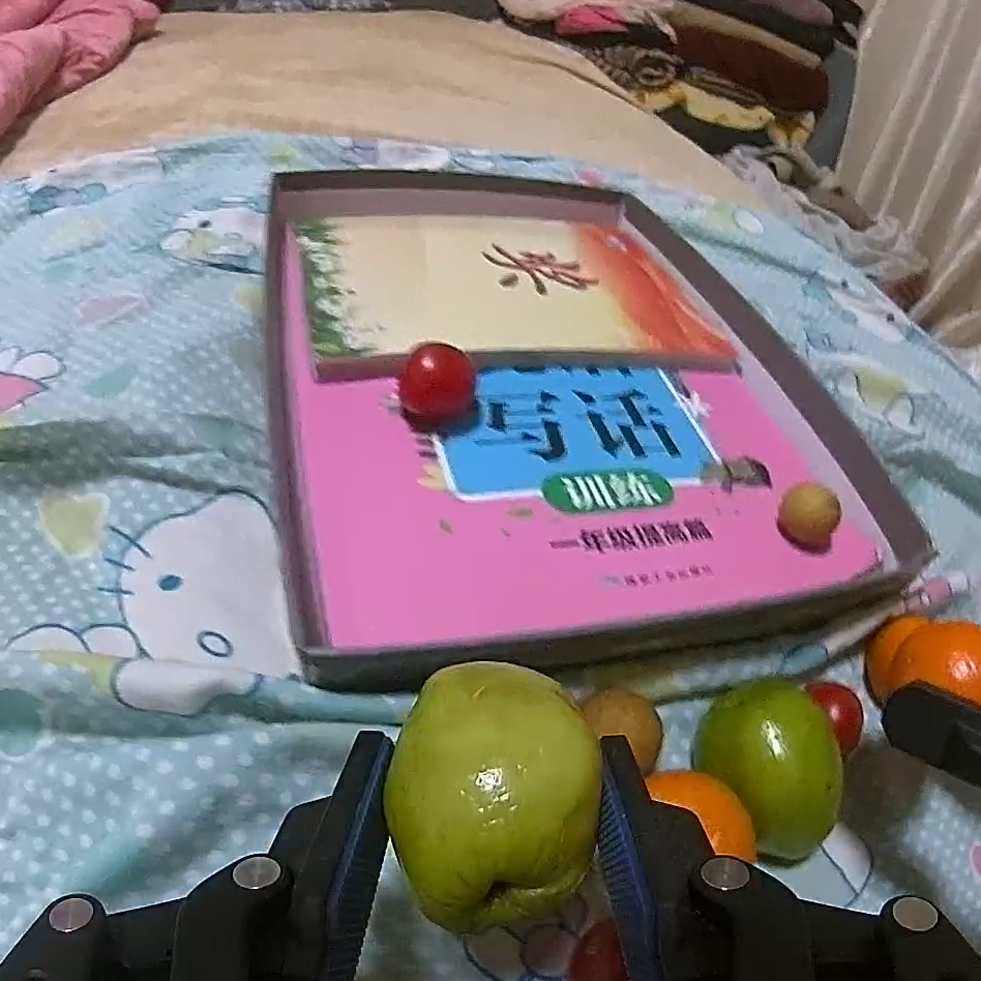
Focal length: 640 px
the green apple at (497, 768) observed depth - 97 mm
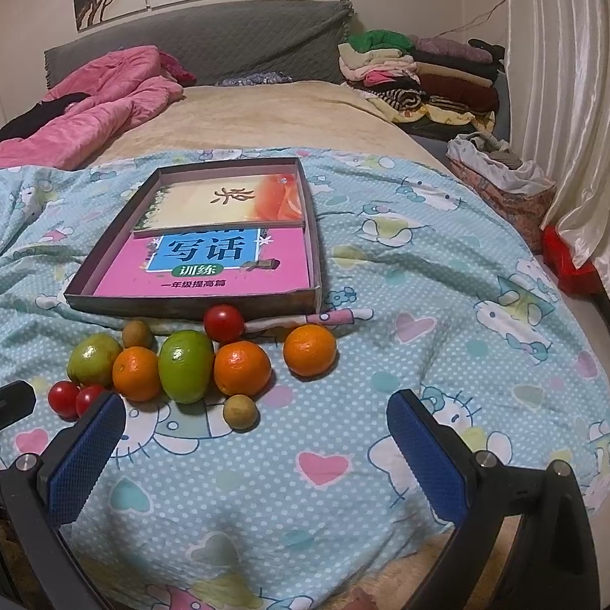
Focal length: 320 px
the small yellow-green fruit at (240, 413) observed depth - 195 mm
